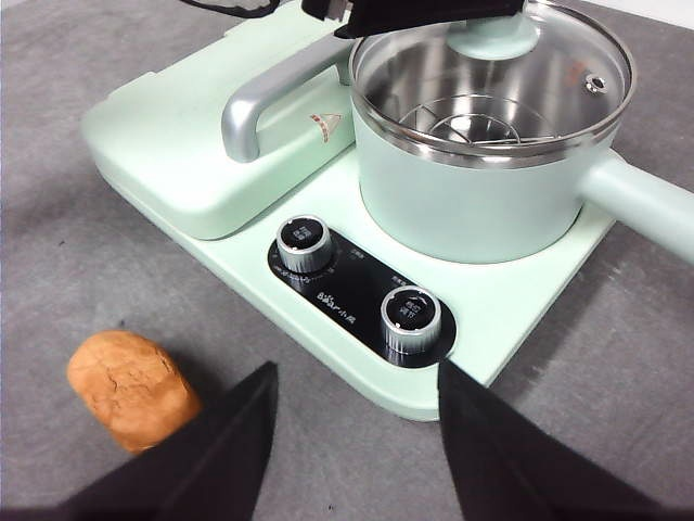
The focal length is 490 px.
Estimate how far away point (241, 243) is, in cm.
32.9
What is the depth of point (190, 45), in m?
0.615
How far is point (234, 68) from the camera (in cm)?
40.0
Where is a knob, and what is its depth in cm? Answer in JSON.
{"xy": [410, 312], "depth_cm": 26.7}
